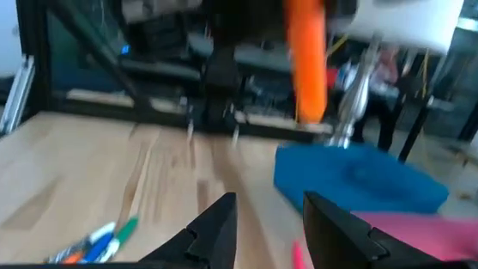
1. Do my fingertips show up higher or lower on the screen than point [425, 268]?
higher
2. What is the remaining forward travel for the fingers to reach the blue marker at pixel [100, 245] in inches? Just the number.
5.5
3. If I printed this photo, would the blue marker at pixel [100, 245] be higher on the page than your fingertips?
no
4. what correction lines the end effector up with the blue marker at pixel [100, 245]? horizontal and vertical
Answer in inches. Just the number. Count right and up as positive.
(-6.4, -5.2)
